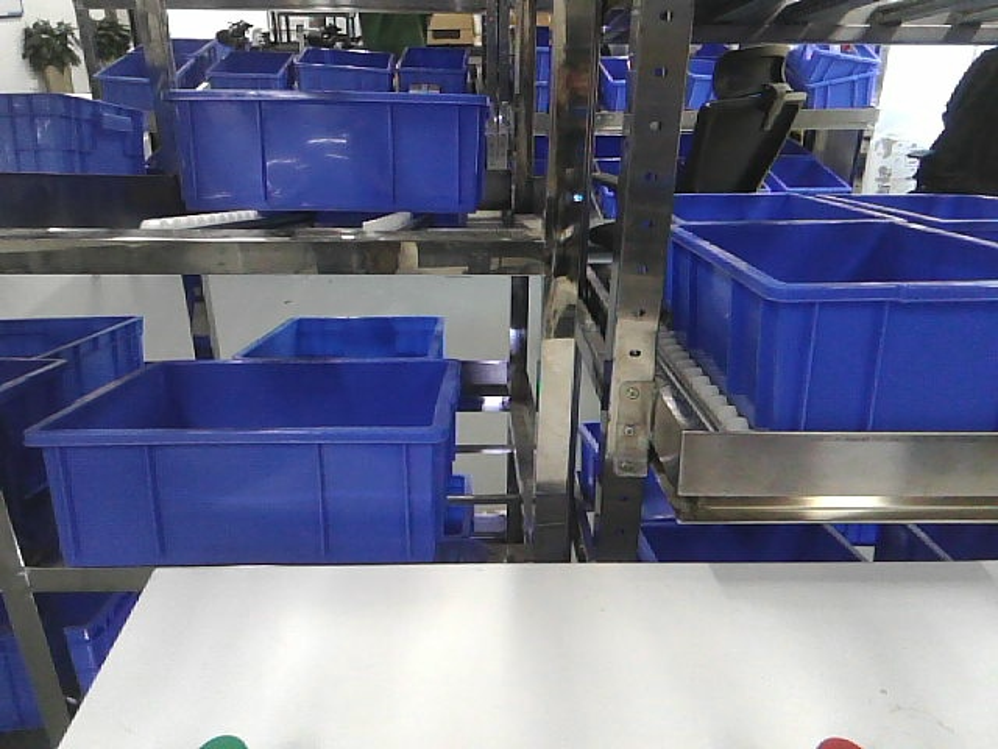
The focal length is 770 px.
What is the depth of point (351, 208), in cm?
116.5
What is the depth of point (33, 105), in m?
1.146
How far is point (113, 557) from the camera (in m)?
0.922
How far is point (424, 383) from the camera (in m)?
1.193
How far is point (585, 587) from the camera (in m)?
0.812
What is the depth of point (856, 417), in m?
0.773
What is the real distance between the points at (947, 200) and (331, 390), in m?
1.305
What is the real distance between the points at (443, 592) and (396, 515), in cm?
13.1
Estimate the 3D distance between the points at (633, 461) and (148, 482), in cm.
57.3
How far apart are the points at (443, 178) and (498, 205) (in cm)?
34.7
